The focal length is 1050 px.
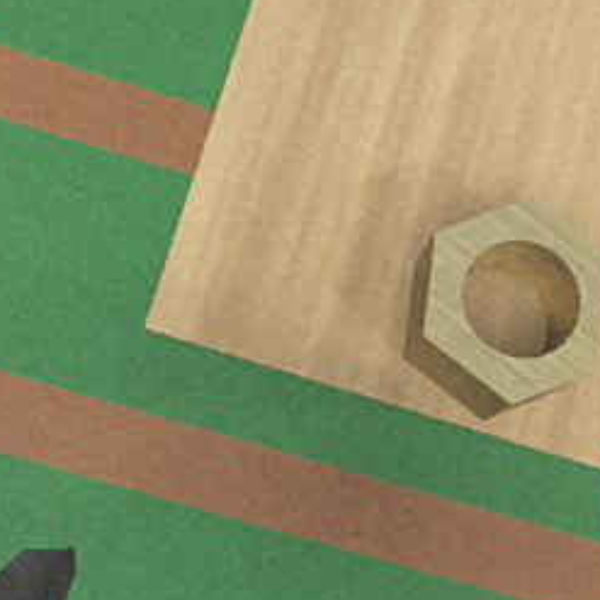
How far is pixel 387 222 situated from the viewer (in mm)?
199

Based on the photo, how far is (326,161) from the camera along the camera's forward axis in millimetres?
201

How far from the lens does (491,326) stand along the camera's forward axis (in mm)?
195

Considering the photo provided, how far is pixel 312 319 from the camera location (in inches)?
7.55

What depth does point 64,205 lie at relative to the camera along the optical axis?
19.3cm
